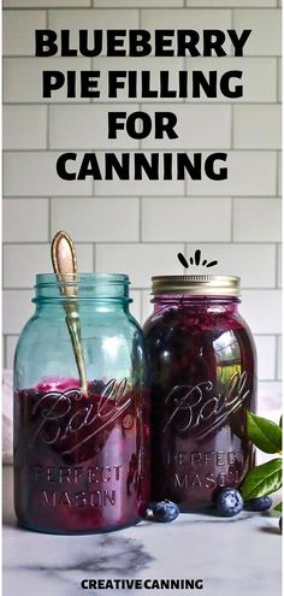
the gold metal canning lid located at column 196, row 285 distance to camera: 83.7 cm
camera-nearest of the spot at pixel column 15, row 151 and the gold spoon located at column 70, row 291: the gold spoon located at column 70, row 291
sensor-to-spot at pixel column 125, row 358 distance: 80.8 cm
